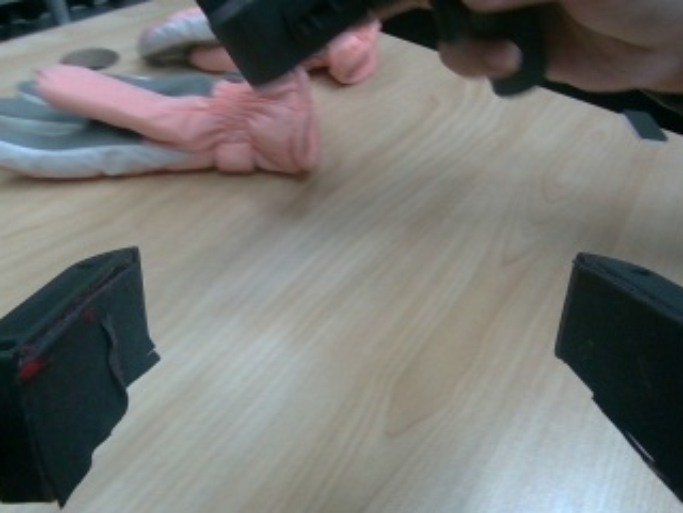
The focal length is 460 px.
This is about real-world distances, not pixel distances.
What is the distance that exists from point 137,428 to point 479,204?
9.29 inches

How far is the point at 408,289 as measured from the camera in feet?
0.819

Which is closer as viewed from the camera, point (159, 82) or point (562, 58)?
point (562, 58)

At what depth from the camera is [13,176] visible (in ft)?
0.919

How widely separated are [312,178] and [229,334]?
13.2cm

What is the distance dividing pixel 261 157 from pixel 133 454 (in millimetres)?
182

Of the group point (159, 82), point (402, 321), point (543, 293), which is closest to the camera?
point (402, 321)

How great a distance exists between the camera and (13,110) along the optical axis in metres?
0.277

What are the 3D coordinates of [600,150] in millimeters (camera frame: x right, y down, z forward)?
(198, -81, 368)

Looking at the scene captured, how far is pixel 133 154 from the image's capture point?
0.900ft

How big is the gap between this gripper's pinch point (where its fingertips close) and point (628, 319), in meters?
0.057

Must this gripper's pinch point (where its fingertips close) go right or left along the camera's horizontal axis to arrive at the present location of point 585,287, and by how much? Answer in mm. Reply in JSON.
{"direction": "right", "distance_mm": 45}

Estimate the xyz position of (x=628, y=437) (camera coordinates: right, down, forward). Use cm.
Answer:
(5.0, 3.1, 8.3)

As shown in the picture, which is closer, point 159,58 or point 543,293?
point 543,293

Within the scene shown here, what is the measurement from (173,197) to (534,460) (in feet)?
0.770

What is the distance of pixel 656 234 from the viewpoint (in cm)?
30.4

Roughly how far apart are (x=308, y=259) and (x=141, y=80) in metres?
0.193

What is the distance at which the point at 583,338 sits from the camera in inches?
3.69

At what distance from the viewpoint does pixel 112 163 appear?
0.274 m

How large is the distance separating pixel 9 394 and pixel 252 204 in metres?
0.235

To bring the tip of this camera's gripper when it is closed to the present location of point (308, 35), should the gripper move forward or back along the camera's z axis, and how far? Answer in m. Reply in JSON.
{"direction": "forward", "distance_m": 0.021}

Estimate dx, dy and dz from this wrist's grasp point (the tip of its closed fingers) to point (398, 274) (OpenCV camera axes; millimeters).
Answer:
(29, 2, 142)

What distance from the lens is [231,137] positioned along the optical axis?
0.280 meters

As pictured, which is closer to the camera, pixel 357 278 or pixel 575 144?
pixel 357 278

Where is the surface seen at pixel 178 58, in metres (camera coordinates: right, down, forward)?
(-0.145, -0.175, 0.400)

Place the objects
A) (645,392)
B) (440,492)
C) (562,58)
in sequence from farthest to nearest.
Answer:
1. (562,58)
2. (440,492)
3. (645,392)

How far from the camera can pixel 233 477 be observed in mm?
173
